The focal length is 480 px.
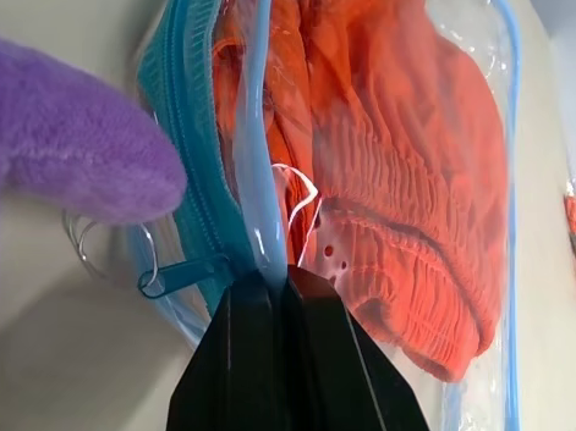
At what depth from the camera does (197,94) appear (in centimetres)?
10.5

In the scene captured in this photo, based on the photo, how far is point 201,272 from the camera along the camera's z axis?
0.100m

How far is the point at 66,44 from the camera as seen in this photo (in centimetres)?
12.5

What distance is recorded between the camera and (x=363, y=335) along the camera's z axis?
0.245 ft

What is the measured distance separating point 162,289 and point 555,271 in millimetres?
514

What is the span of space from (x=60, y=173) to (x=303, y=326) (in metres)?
0.050

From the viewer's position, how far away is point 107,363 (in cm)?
11.1

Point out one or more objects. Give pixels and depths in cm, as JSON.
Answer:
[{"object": "orange cloth", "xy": [388, 156], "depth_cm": 15.0}]

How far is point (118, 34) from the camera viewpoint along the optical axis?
0.140 metres

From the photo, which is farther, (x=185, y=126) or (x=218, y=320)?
(x=185, y=126)

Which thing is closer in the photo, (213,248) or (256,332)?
(256,332)

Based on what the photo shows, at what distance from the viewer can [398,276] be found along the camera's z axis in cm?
14.7

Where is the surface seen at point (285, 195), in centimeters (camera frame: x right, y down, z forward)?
(-0.1, -0.5, 11.5)

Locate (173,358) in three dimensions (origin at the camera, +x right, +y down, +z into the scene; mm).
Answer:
(-30, 38, 123)

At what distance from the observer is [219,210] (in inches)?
3.87

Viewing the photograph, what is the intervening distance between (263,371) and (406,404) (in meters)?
0.019

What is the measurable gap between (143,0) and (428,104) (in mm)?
100

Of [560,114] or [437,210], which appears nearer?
[437,210]
